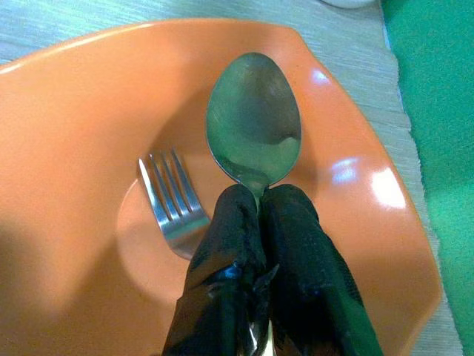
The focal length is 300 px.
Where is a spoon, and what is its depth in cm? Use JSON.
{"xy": [252, 118], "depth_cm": 12.5}
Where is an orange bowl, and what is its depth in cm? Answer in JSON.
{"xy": [92, 278], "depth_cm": 13.6}
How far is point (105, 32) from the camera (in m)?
0.121
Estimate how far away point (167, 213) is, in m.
0.155
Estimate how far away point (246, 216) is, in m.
0.076
